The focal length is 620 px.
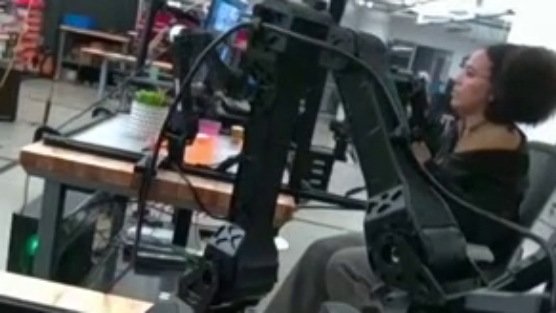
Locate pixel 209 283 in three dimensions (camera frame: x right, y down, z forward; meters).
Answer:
(-0.078, 0.143, 0.682)

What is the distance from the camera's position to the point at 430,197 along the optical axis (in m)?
0.635

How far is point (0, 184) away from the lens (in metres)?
4.117

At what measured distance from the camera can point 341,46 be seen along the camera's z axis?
2.070 ft

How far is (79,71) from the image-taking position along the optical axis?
212.45 inches

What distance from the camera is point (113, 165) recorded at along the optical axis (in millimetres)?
1757

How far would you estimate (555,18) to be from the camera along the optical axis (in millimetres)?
4711

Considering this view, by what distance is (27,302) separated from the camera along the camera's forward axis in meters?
0.743

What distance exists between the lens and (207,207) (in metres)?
1.721

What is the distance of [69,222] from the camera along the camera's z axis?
6.737 feet
